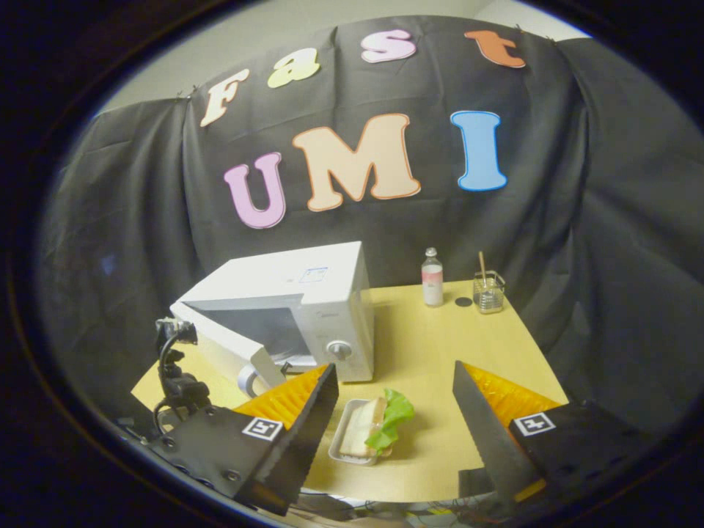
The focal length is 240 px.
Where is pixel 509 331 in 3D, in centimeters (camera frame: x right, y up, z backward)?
(37.8, -19.1, -46.0)

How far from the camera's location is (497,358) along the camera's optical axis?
15.66 inches

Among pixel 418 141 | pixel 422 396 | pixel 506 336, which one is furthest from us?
pixel 418 141

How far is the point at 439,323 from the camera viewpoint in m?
0.57

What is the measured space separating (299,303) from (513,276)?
2.297ft

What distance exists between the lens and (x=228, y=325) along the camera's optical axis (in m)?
0.59

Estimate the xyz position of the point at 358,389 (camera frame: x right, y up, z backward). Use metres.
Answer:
(0.002, -0.296, -0.430)

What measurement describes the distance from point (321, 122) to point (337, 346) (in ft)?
2.26

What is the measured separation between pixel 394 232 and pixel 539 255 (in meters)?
0.52

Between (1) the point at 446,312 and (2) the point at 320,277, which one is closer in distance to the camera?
(2) the point at 320,277

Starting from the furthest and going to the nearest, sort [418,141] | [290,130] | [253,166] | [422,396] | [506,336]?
[253,166]
[290,130]
[418,141]
[506,336]
[422,396]

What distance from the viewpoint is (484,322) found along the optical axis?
52.2 cm

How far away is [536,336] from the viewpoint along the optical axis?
0.71m

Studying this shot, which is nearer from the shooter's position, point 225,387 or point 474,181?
point 225,387

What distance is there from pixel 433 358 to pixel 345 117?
0.78 metres

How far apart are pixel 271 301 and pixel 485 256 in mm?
636

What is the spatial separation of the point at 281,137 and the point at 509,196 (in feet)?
2.47

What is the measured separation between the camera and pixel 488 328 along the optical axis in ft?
1.62

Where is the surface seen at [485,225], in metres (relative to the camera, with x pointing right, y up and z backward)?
(0.403, 0.139, -0.632)

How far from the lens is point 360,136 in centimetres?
59.8

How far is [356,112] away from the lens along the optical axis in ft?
1.85

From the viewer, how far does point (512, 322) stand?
0.48 m

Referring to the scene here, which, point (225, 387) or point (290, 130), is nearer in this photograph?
point (225, 387)
